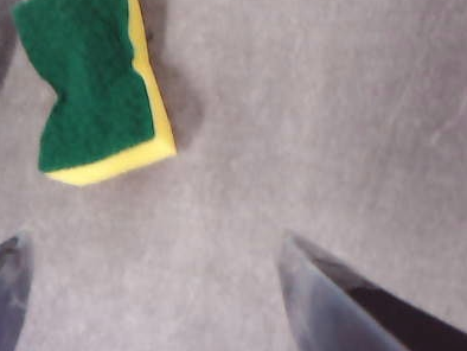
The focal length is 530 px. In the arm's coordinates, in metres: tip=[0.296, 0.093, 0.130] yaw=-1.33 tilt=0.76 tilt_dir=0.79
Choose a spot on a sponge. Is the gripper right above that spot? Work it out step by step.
Sponge: pixel (90, 72)
Going straight down, the gripper lands at: (277, 264)
Gap right in the image ≈ -0.077 m
Gap up in the image ≈ 0.089 m
Image right, in the arm's axes = (cos(yaw), sin(yaw)) = (cos(-1.33), sin(-1.33)) = (0.238, -0.971)
Image up, in the arm's axes = (-sin(yaw), cos(yaw)) = (0.971, 0.238)
Move = gap right · image right + gap up · image up = -0.077 · (0.238, -0.971) + 0.089 · (0.971, 0.238) = (0.068, 0.096) m
New position = tip + move = (0.296, 0.093) + (0.068, 0.096) = (0.364, 0.189) m
Distance to move = √(0.068² + 0.096²) = 0.118 m
Lined up (within 0.02 m)? 0.118 ≥ 0.02, so no
